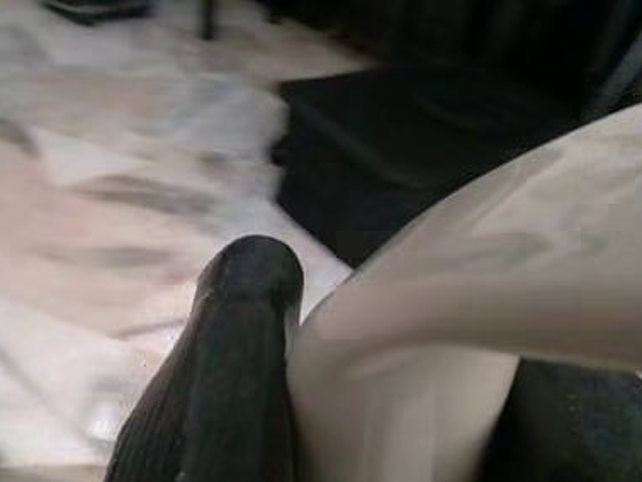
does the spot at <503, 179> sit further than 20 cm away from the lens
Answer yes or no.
No
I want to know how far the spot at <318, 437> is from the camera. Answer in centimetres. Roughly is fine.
6 cm
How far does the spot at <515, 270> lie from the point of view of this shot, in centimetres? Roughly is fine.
7 cm
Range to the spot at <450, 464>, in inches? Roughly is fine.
3 in
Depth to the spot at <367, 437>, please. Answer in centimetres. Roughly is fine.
6 cm
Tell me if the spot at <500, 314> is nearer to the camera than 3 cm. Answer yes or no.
No
